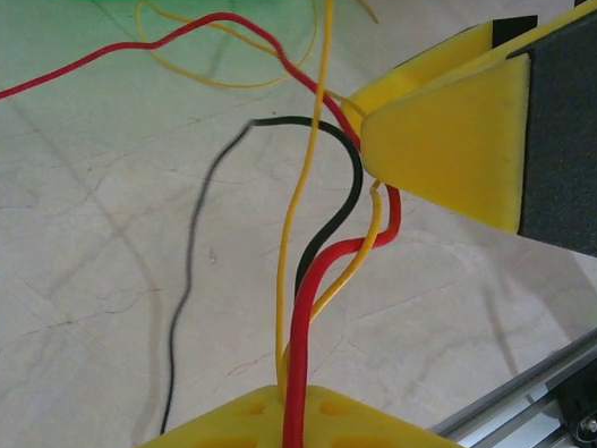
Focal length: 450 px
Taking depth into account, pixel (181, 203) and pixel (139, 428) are 13 cm apart.
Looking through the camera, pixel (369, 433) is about 7 cm away.
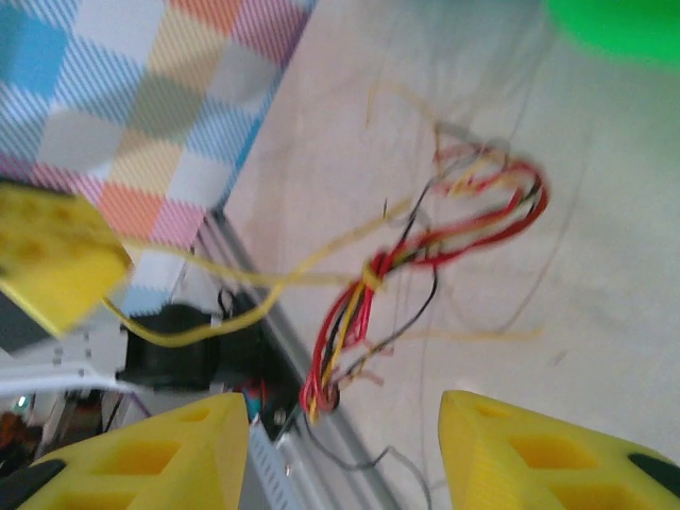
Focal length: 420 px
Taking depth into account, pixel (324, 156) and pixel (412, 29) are 16 cm apart.
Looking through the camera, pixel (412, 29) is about 41 cm away.
